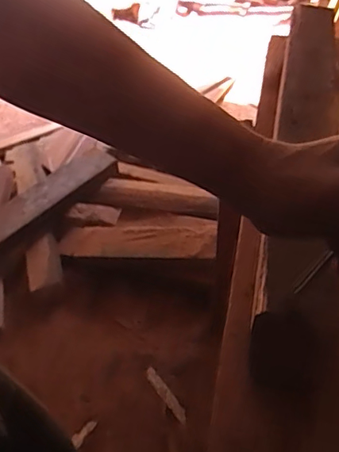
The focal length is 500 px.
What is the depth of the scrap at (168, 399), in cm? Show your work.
Edge pixels: (147, 368), (186, 423)
True size ≈ 16.8 cm
Size in the image = √((186 − 147)² + (423 − 368)²) = 67 px
Depth = focal length × true size ÷ size in the image = 500 × 16.8 ÷ 67 = 125.4 cm
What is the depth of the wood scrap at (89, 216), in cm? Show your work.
Edge pixels: (66, 213), (119, 217)
True size ≈ 18.1 cm
Size in the image = √((119 − 66)² + (217 − 213)²) = 53 px
Depth = focal length × true size ÷ size in the image = 500 × 18.1 ÷ 53 = 170.8 cm
